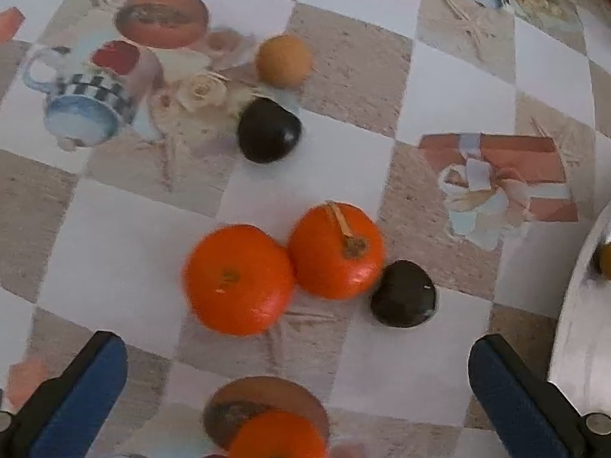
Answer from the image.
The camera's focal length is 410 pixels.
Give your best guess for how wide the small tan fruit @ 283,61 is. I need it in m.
Around 0.027 m.
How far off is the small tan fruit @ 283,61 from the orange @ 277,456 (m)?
Around 0.160 m.
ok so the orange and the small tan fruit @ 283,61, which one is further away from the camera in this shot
The small tan fruit.
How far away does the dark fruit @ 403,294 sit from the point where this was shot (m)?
Around 0.157 m.
